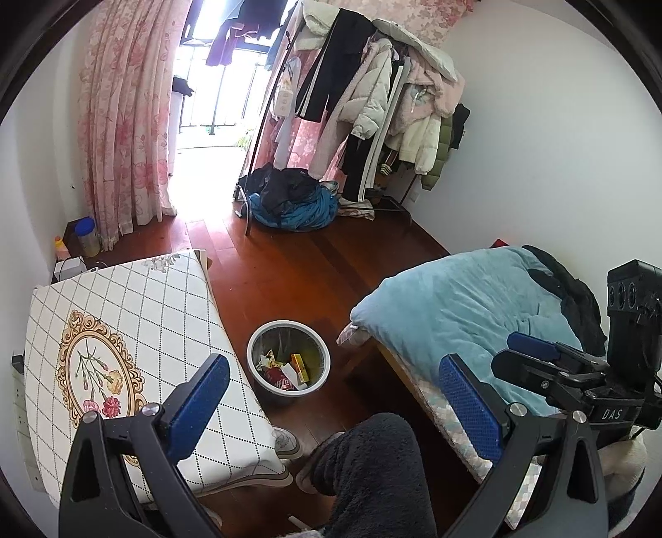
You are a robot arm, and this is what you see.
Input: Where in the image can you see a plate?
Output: No plate in view, so I can't say.
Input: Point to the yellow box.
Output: column 300, row 365
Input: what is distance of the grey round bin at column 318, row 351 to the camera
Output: Roughly 76.4 centimetres.
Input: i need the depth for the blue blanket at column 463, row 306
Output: Approximately 64.3 centimetres.
